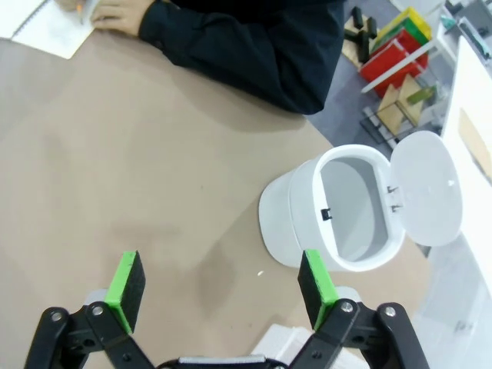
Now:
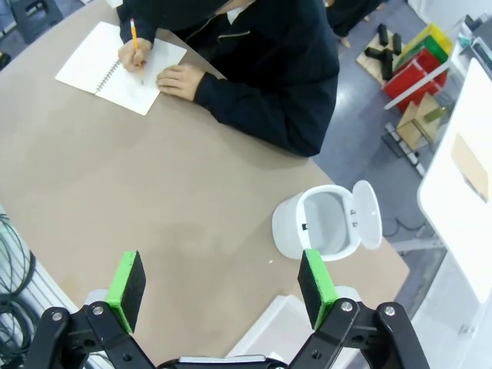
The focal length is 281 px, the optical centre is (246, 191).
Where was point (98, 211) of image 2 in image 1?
out of view
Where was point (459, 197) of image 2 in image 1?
[470, 179]
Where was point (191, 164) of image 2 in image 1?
[131, 123]
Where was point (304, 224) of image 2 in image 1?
[324, 210]
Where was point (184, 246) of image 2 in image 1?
[119, 255]
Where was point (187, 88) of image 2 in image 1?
[129, 15]
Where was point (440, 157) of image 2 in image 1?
[449, 131]
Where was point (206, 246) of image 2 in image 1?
[155, 254]
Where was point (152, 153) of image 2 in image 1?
[74, 109]
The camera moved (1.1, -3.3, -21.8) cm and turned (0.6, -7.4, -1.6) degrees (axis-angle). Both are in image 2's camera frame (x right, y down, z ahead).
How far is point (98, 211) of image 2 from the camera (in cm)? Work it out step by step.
In image 1: out of view, so can't triangulate
Depth by eye ≈ 51.5 cm
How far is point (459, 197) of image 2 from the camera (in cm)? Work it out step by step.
In image 1: (470, 179)
Lens distortion: too large to triangulate
Depth by eye ≈ 76.9 cm
